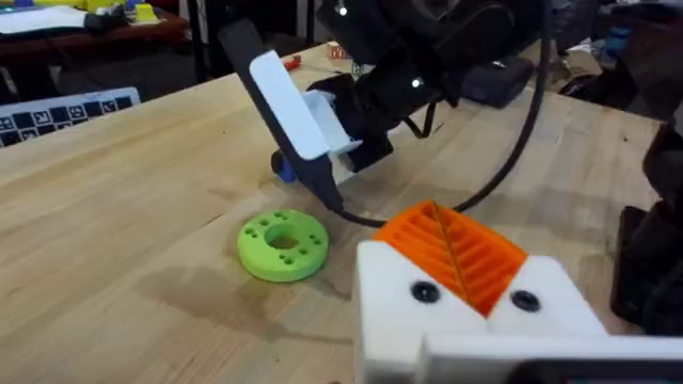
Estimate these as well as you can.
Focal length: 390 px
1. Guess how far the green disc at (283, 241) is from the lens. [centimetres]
~40.0 cm
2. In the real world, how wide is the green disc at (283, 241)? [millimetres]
~86 mm
